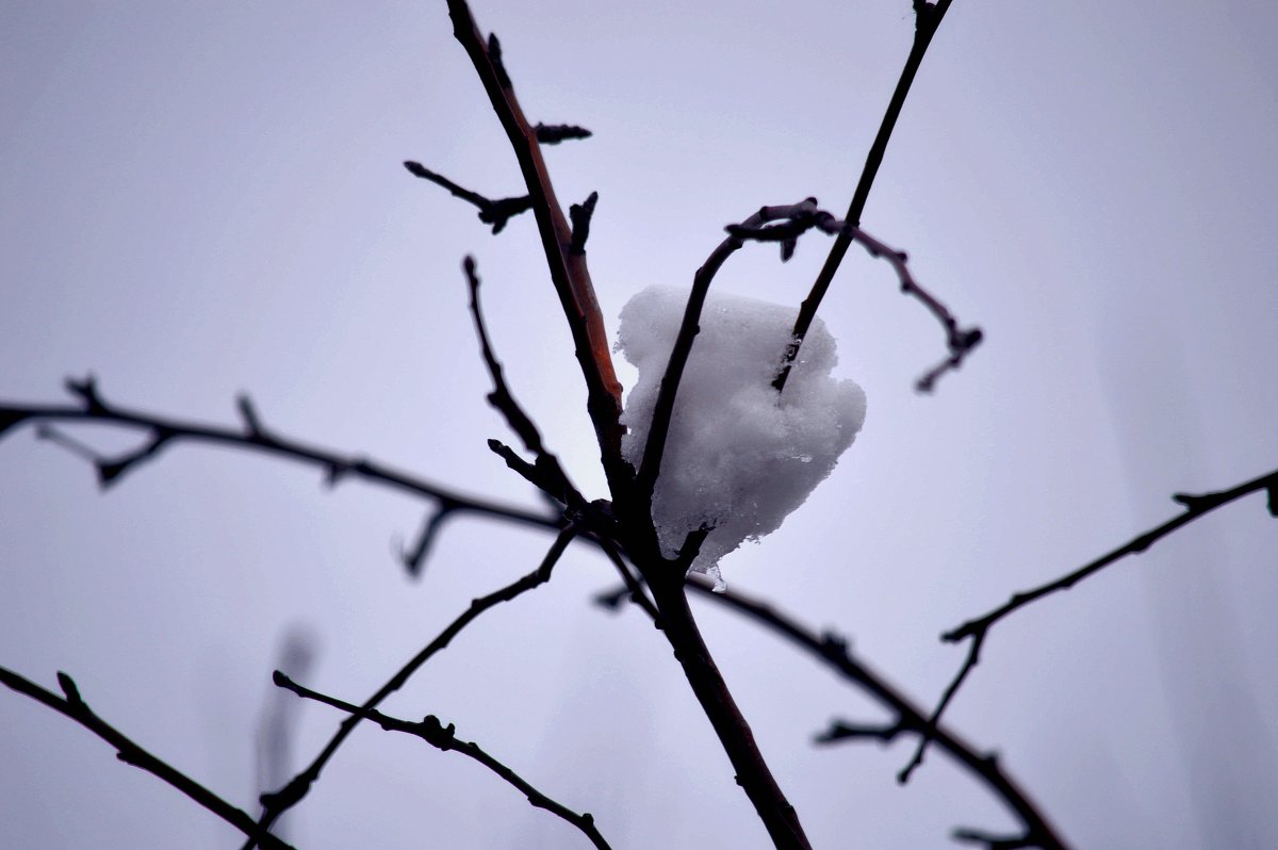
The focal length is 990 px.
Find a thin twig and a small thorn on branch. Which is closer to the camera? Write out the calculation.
Thin twig: at (515, 414), depth: about 23.7 cm
Small thorn on branch: at (474, 198), depth: about 31.5 cm
Compare the depths: 23.7 < 31.5
Answer: thin twig
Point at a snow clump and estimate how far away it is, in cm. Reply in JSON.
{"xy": [735, 417], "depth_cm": 27.8}
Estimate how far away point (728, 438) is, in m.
0.275
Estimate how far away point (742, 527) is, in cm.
28.8
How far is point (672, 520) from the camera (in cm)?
28.0
